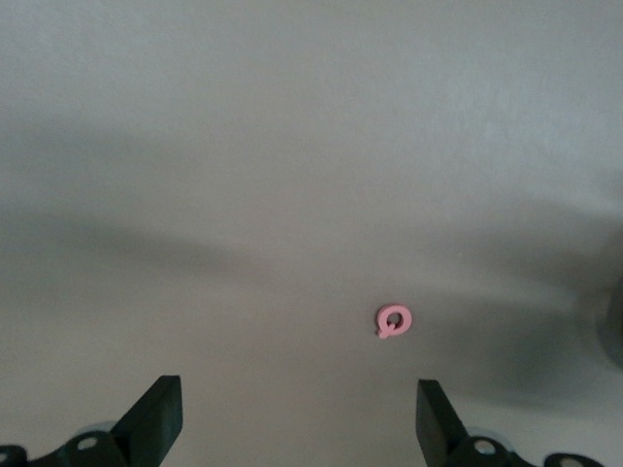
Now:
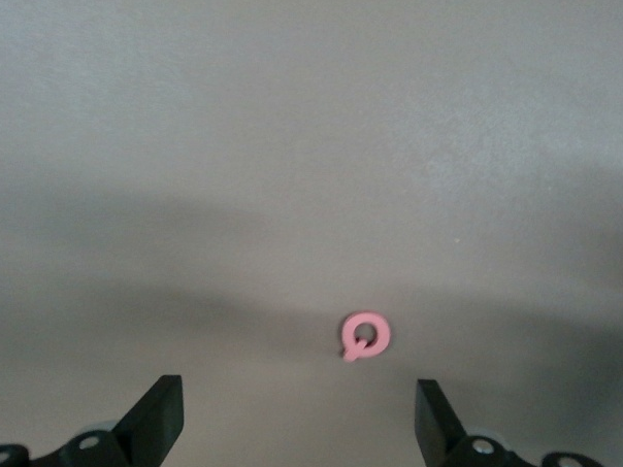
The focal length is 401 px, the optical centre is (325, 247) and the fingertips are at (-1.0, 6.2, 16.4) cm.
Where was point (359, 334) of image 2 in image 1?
[390, 319]
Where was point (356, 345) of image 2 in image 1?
[388, 327]
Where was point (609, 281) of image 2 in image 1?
[562, 282]
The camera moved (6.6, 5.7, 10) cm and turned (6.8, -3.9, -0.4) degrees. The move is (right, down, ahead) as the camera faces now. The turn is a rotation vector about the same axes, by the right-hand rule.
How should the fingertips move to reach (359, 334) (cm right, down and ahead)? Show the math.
In image 1: (390, 319)
Lens distortion: small
Corrected for the turn = (390, 319) rotated by (-6.8, 3.9, 0.4) degrees = (420, 371)
Shift in x = 420 - 359 = 61 px
Pixels from centre = 420 - 325 = 95 px
Depth = (focal length * move right - pixels from centre * move ahead) / shift = (401 * 6.6 - 95 * 10) / 61 = (2646.6 - 950) / 61 = 1696.6 / 61 = 27.8 cm
Right of the camera = (x - centre x) * depth / focal length = (359 - 325) * 27.8 / 401 = 2.4 cm
Down from the camera = (y - centre y) * depth / focal length = (334 - 247) * 27.8 / 401 = 6.0 cm
Offset = (right, down, depth) - fingertips = (2.4, 6.0, 27.8) - (-1.0, 6.2, 16.4) = (3.4, -0.2, 11.4) cm
Between the fingers? no
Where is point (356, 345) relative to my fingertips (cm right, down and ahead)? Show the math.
In image 1: (388, 327)
Lens distortion: small
Corrected for the turn = (388, 327) rotated by (-6.8, 3.9, 0.4) degrees = (418, 380)
Shift in x = 418 - 356 = 62 px
Pixels from centre = 418 - 325 = 93 px
Depth = (focal length * move right - pixels from centre * move ahead) / shift = (401 * 6.6 - 93 * 10) / 62 = (2646.6 - 930) / 62 = 1716.6 / 62 = 27.7 cm
Right of the camera = (x - centre x) * depth / focal length = (356 - 325) * 27.7 / 401 = 2.1 cm
Down from the camera = (y - centre y) * depth / focal length = (345 - 247) * 27.7 / 401 = 6.8 cm
Offset = (right, down, depth) - fingertips = (2.1, 6.8, 27.7) - (-1.0, 6.2, 16.4) = (3.1, 0.6, 11.3) cm
Between the fingers? no
